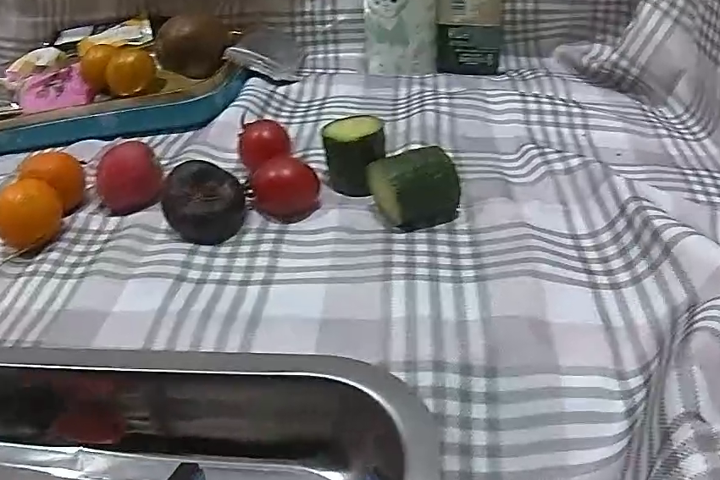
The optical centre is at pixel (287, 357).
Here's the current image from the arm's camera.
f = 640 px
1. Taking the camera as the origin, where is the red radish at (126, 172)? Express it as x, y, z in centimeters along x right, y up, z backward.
(-9.6, 9.1, -35.3)
